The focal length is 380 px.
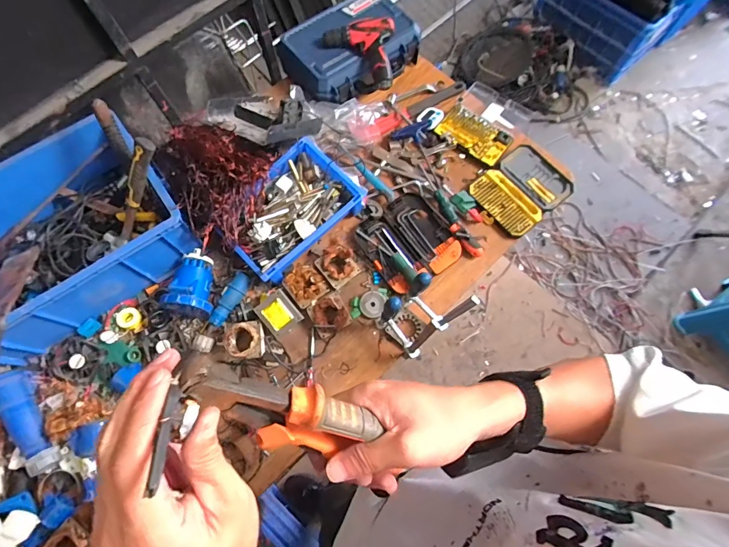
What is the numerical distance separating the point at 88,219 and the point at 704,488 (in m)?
1.166

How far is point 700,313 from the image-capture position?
1718 millimetres

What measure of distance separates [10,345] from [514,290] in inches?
68.01

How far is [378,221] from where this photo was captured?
978 mm

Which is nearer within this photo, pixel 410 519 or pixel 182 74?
pixel 410 519

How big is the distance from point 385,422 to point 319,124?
940 mm

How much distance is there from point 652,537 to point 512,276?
163.9cm

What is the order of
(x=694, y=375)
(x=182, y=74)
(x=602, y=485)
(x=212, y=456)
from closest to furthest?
(x=212, y=456) < (x=602, y=485) < (x=182, y=74) < (x=694, y=375)

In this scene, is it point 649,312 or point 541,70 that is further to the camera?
point 541,70

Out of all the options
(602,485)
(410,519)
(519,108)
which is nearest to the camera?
(602,485)

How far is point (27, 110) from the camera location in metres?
0.874

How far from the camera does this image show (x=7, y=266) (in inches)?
33.56

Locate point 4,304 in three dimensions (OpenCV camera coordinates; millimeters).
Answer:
(-681, 58, 726)

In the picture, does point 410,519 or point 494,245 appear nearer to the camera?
point 410,519

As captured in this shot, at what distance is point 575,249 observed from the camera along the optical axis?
1899 millimetres

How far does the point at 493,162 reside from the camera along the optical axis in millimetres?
1046

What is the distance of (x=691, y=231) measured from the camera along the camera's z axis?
205.6 cm

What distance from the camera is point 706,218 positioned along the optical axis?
2129mm

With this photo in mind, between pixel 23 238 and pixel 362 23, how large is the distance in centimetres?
101.0

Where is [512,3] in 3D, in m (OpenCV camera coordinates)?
(0.877, -1.607, 2.289)

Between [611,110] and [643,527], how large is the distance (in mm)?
2689

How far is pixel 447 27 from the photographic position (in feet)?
6.955

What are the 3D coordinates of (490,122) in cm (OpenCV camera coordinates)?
(36.6, -43.9, 111.8)
